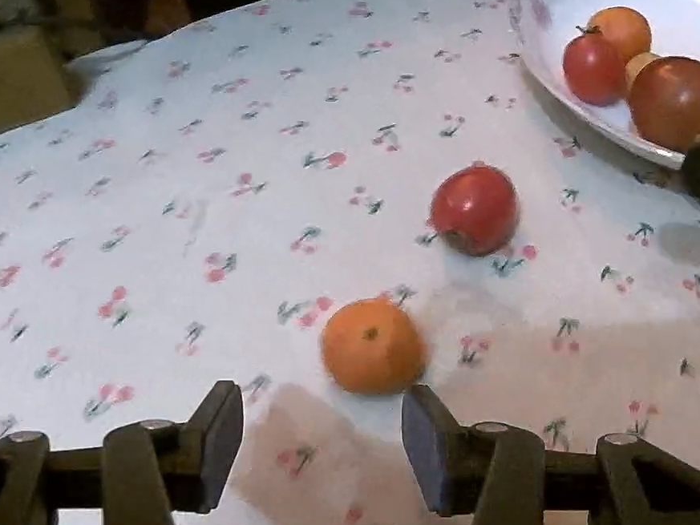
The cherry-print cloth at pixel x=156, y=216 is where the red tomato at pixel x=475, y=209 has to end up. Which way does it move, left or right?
Left
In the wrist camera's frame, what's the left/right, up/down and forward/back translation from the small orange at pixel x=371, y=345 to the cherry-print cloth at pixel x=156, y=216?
Left 8.5 cm, up 4.3 cm, forward 7.8 cm
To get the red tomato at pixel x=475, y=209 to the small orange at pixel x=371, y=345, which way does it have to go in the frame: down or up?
Down
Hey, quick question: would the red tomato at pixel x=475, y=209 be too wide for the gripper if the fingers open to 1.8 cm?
Yes
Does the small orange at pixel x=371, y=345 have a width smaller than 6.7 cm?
Yes
